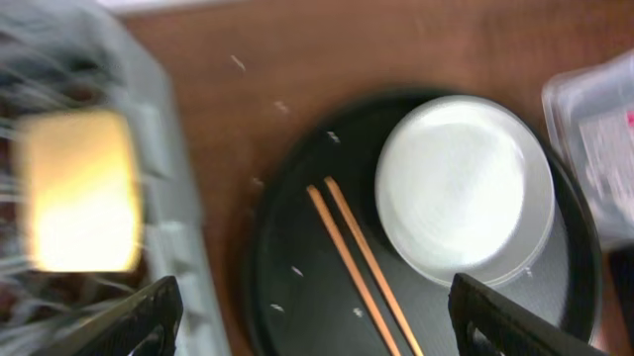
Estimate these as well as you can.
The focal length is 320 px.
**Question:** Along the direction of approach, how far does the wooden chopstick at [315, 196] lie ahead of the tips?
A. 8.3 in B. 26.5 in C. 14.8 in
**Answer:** A

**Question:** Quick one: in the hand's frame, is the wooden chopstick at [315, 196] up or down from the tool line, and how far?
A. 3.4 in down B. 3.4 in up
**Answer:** A

